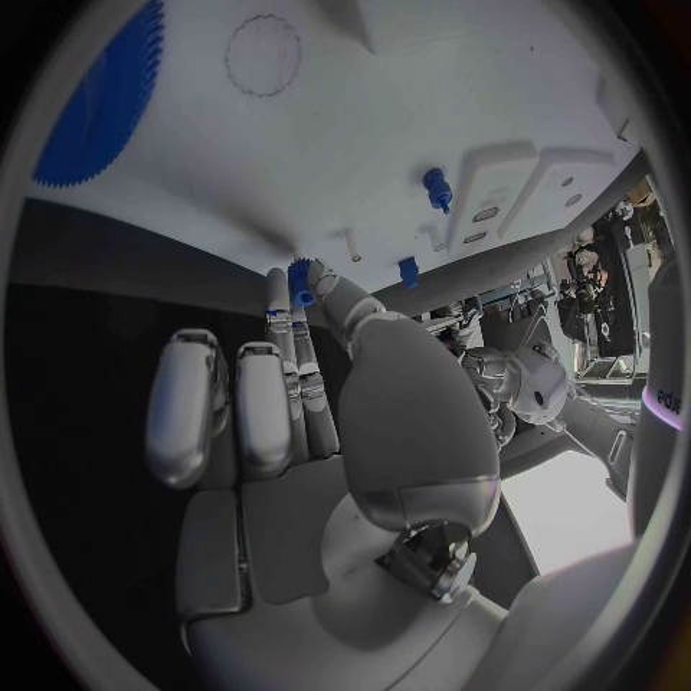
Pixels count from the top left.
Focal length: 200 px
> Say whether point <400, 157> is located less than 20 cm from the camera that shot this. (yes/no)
Yes
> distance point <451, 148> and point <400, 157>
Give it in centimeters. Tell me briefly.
Just about 3.0 cm.
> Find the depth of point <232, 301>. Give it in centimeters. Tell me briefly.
19.2 cm, roughly.
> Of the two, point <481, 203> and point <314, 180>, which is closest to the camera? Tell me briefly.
Point <314, 180> is the nearer one.
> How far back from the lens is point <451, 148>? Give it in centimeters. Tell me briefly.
Estimated at 7.3 cm.
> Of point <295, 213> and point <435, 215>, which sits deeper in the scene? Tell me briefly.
Point <435, 215> is more distant.
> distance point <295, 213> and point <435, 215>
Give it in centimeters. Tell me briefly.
That's roughly 10.8 cm.
